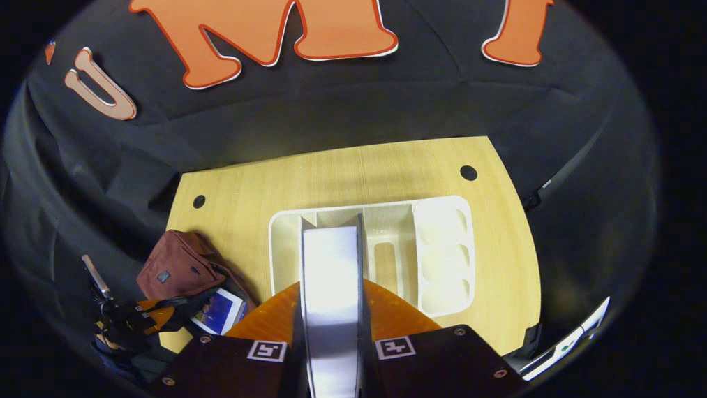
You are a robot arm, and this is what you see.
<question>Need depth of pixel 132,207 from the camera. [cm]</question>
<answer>roughly 48.7 cm</answer>
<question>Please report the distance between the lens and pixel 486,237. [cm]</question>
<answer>roughly 51.2 cm</answer>
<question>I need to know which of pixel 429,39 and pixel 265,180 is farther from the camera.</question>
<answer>pixel 265,180</answer>
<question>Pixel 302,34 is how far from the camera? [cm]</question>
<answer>roughly 23.3 cm</answer>
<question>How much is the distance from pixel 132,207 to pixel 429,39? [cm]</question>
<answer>roughly 97.8 cm</answer>
